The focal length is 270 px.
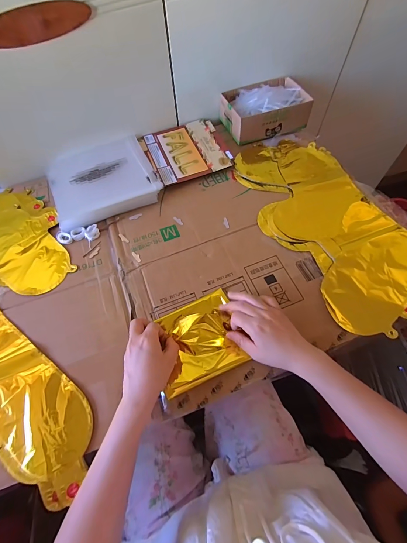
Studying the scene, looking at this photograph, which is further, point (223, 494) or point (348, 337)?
point (348, 337)

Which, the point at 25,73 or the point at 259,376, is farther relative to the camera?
the point at 25,73

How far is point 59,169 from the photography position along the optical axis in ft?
1.914

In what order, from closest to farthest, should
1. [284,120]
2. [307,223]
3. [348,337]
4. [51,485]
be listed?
[51,485]
[348,337]
[307,223]
[284,120]

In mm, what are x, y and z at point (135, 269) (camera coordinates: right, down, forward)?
(-125, -6, 497)

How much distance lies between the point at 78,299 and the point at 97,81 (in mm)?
483

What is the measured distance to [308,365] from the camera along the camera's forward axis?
1.281 ft

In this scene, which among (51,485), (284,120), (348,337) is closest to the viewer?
(51,485)

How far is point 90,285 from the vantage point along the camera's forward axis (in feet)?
1.588

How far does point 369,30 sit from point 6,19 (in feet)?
4.212

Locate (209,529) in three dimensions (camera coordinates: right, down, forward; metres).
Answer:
(0.005, 0.272, 0.320)

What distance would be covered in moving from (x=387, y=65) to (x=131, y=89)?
1.086 m

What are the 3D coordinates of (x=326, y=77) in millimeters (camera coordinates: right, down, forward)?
(328, -525, 709)

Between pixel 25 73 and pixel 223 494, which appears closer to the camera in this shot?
pixel 223 494

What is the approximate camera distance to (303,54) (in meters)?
0.638

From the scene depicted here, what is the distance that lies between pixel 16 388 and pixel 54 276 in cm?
18.5

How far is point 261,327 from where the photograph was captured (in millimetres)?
393

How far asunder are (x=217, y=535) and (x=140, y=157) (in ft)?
2.075

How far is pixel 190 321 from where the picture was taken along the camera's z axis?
17.44 inches

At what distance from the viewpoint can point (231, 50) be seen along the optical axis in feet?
1.892

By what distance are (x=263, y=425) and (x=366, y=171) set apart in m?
1.341

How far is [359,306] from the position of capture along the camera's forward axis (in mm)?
459

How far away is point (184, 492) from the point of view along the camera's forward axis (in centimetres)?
48.8
